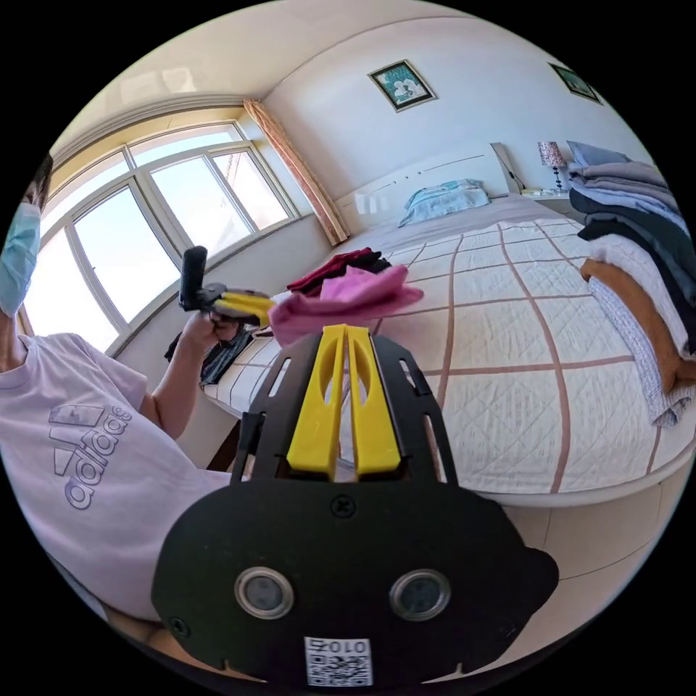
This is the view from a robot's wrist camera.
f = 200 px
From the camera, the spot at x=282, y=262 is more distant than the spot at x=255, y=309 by 136cm.
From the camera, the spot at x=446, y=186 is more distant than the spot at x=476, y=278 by 82cm.
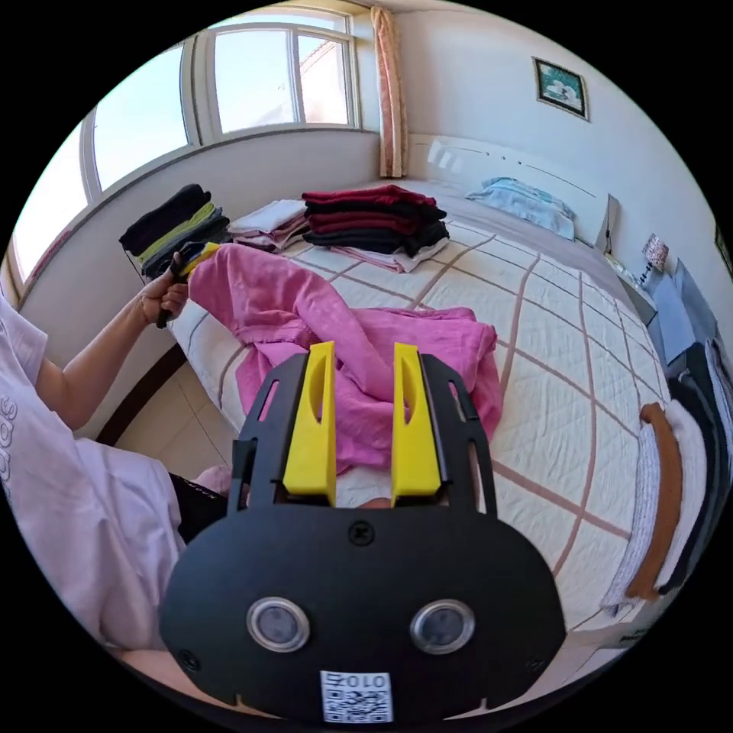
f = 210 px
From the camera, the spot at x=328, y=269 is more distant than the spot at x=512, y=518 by 27cm.
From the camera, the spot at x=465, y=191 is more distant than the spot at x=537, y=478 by 100cm.
